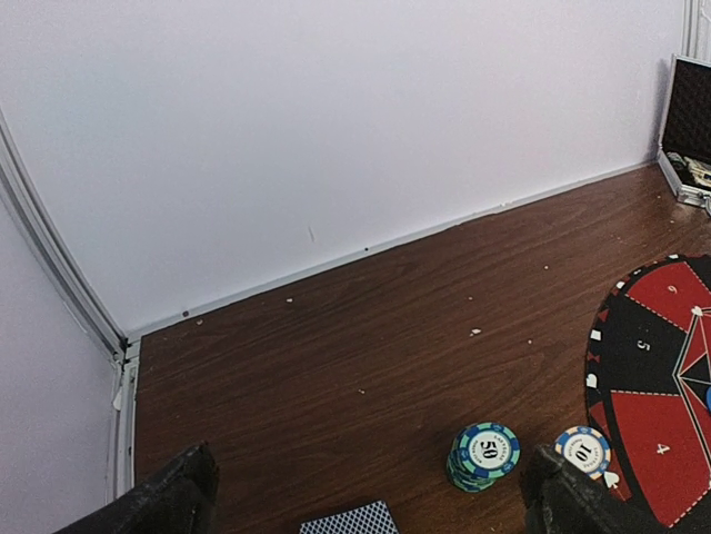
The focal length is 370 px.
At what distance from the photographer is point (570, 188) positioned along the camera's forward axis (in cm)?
55.9

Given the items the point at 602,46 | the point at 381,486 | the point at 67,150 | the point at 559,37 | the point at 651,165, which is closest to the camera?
the point at 381,486

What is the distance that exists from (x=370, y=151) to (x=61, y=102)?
1.193 feet

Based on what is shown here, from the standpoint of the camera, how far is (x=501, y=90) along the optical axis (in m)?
0.446

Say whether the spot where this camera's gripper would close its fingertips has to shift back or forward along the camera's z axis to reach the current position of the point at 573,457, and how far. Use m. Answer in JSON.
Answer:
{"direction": "forward", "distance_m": 0.102}

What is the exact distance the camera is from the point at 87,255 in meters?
0.373

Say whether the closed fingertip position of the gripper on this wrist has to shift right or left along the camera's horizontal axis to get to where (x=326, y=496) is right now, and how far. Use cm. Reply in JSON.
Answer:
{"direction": "left", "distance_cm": 3.1}

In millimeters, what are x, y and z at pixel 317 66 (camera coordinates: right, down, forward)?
(-53, -227, 358)

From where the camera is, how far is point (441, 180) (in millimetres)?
497

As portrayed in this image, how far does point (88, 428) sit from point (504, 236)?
1.853 ft

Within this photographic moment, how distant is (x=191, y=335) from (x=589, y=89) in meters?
0.693

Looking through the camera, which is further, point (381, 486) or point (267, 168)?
point (267, 168)

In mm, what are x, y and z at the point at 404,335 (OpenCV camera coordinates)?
(39, 57, 368)

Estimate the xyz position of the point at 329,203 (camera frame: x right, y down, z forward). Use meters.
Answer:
(-0.046, -0.093, 0.459)

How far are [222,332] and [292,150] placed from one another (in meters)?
0.222

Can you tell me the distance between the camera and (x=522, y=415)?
27.8cm

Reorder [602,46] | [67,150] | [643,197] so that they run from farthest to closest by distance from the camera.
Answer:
1. [643,197]
2. [602,46]
3. [67,150]

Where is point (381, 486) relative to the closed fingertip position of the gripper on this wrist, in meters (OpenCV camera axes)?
(0.011, 0.104, 0.159)

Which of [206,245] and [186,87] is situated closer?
[186,87]

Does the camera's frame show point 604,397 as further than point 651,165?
No

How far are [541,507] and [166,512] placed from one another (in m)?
0.093

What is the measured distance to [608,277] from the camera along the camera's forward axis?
385mm

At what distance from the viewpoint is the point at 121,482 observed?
27.5 centimetres

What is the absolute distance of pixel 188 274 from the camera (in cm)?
44.1

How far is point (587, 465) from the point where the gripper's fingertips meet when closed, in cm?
18.0

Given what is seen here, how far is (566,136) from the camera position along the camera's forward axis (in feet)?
1.733

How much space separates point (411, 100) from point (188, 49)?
0.262 m
